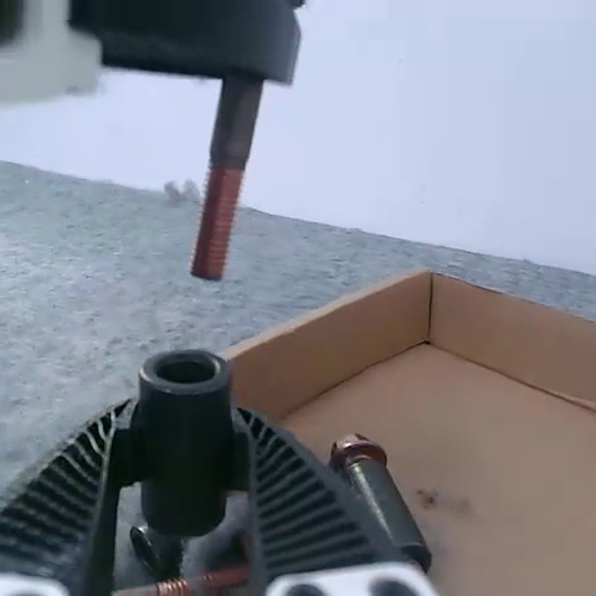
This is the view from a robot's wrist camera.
Find the true width of the sleeve. No need to be exact. -> 20mm.
Before I go further, how long is the sleeve? No need to be exact. -> 40mm.
